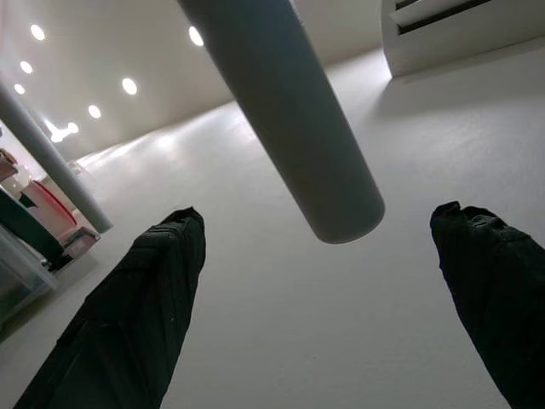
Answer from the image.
Prompt: Determine whether the spot at pixel (471,316) is located at a distance greater than 20 cm from the camera. Return a boolean.
Response: false

Prompt: From the camera's point of view, is the spot at pixel (148,254) or the spot at pixel (440,257) farther away?
Response: the spot at pixel (440,257)

Prompt: Could you estimate how far the spot at pixel (157,311) is from the camera, in centimetres?
Response: around 7.1 cm

Prompt: I'd like the distance from the camera to the spot at pixel (470,333). Give it in centimetres.
Response: around 8.2 cm

Prompt: Which has the larger distance to the camera, the spot at pixel (8,235) or the spot at pixel (138,340)?
Response: the spot at pixel (8,235)

Prompt: The spot at pixel (138,340) to the spot at pixel (8,235), how far, in centimetres?
Response: around 86.1 cm

